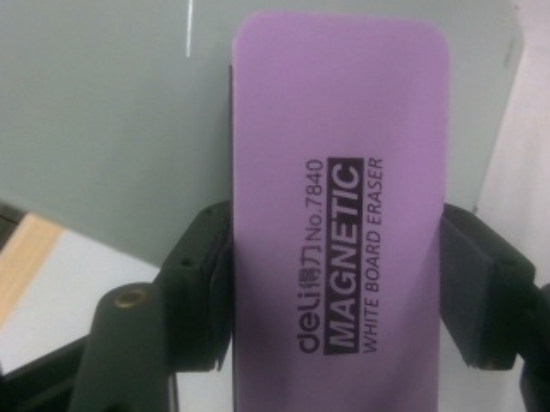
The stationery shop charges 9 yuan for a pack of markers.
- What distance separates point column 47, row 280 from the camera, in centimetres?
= 31.0
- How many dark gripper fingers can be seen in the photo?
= There are two dark gripper fingers.
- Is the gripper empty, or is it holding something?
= The gripper is holding something.
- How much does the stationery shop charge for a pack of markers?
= The shop charges 9 yuan for a pack of markers.
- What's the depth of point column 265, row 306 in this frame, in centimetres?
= 7.9
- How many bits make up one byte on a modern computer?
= One byte is made up of eight bits.
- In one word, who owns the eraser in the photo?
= Unknown
